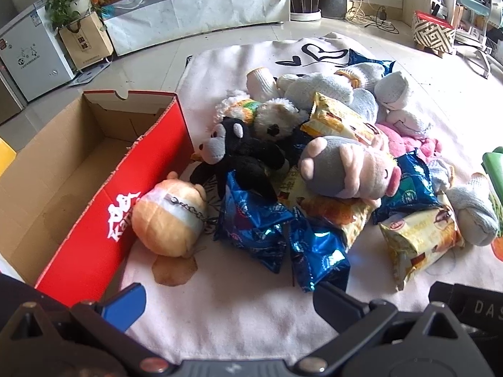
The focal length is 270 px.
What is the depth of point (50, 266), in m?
0.207
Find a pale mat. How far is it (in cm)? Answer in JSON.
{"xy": [227, 314], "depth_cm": 28.1}
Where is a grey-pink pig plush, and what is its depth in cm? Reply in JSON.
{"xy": [346, 170], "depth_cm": 22.4}
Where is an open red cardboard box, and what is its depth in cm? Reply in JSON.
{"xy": [101, 239], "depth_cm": 27.6}
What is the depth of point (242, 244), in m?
0.286
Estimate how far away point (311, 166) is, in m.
0.234
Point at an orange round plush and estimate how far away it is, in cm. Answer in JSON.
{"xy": [169, 220], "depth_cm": 28.9}
